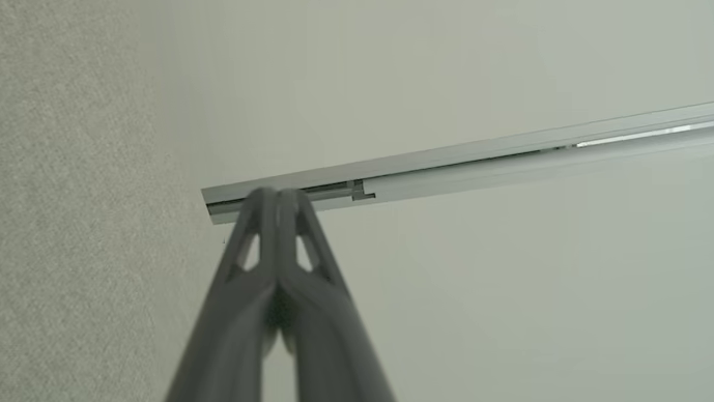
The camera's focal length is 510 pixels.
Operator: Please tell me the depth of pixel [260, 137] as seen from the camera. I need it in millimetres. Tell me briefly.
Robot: Measured from the camera, pixel [260, 137] is 720 mm away.
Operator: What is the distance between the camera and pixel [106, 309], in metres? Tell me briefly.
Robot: In this image, the depth of pixel [106, 309] is roughly 0.249 m.
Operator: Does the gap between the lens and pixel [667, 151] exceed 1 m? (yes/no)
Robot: No.
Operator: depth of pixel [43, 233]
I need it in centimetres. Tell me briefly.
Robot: Along the camera's viewing axis, pixel [43, 233] is 20.9 cm out.
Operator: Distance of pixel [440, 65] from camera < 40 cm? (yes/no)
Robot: No.
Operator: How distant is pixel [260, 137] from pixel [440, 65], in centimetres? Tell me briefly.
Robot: As the crow flies, pixel [440, 65] to pixel [260, 137] is 26.5 cm.
